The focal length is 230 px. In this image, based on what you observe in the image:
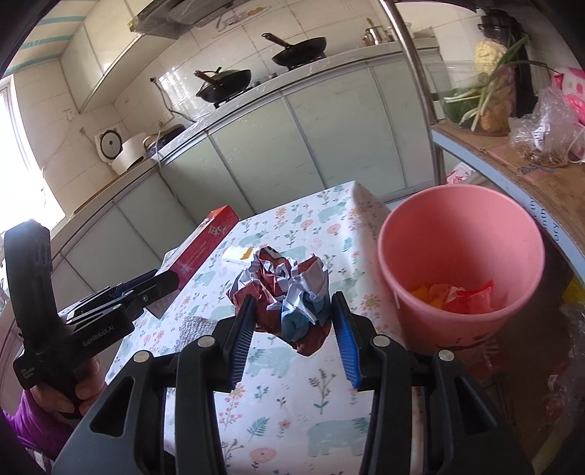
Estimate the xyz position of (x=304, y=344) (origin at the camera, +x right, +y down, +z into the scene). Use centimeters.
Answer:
(0.6, 5.5, 11.1)

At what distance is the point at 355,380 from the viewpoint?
0.216 ft

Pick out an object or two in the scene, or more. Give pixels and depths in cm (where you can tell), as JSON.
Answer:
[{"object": "rice cooker", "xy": [121, 149]}, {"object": "pink bin", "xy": [460, 270], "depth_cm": 31.3}, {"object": "crumpled paper wad", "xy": [288, 292], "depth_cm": 10.8}]

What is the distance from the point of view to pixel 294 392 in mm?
174

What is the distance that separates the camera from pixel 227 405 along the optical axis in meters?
0.183

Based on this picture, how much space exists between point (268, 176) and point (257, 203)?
0.161 meters

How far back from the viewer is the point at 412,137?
0.843 metres

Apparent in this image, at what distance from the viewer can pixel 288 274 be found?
0.118 m

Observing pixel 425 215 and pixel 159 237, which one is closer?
pixel 425 215

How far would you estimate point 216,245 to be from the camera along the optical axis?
21.5 cm

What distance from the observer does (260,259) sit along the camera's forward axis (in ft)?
0.424

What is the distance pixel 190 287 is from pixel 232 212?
0.242 metres

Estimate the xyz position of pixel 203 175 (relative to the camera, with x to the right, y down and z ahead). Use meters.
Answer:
(-0.456, -0.333, 1.047)

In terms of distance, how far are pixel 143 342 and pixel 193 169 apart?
92.4cm

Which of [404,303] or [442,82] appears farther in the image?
[442,82]

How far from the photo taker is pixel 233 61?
3.569ft

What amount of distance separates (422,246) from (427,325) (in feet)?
0.505

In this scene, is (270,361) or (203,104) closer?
(270,361)
